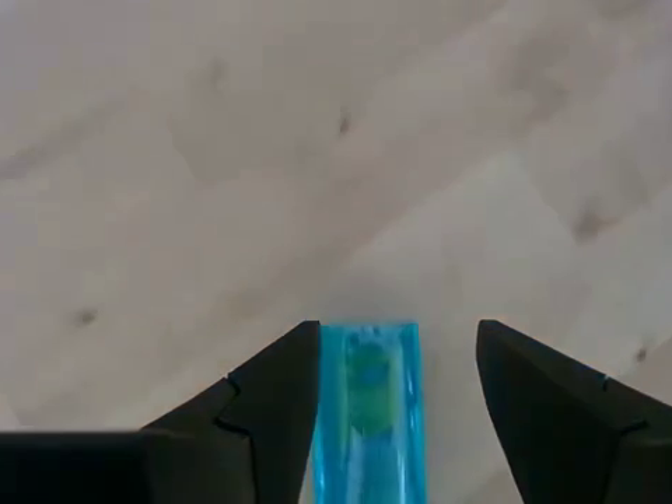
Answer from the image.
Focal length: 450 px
Q: Which would the camera see as farther away: the spot at x=595, y=322 or the spot at x=409, y=389?
A: The spot at x=595, y=322.
Q: Find the distance between the spot at x=144, y=158 and the camera. (Unit: centimeters)
A: 15.9 centimetres.
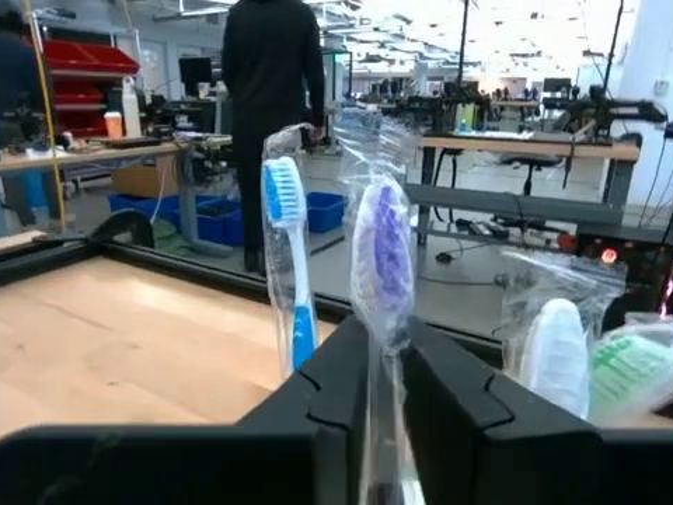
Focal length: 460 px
Q: Which would the camera see as farther away: the spot at x=418, y=105 or the spot at x=396, y=351?
A: The spot at x=418, y=105.
Q: Find the distance between the spot at x=662, y=306 and the camera. (Unit: centimeters)
A: 204.2 centimetres.
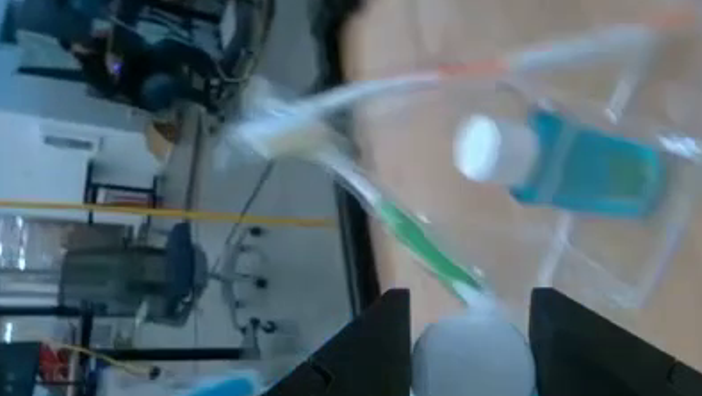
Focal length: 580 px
Q: Which would the camera see as farther away: the spot at x=661, y=179 or the spot at x=116, y=61?
A: The spot at x=116, y=61.
Q: Find the distance between the spot at x=439, y=18 and the camera. (Unit: centimeters)
A: 42.6 centimetres.
